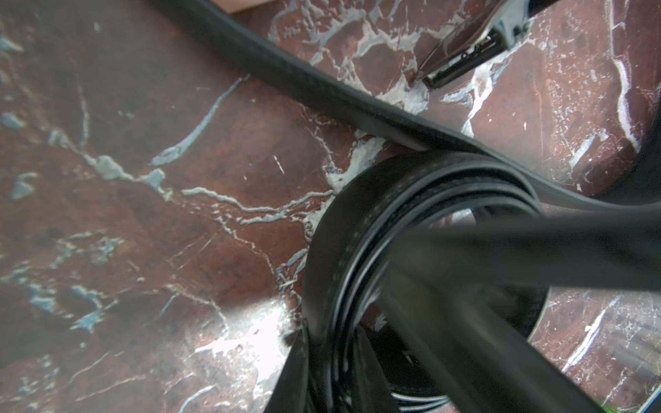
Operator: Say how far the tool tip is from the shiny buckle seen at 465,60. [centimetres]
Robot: 12.5 cm
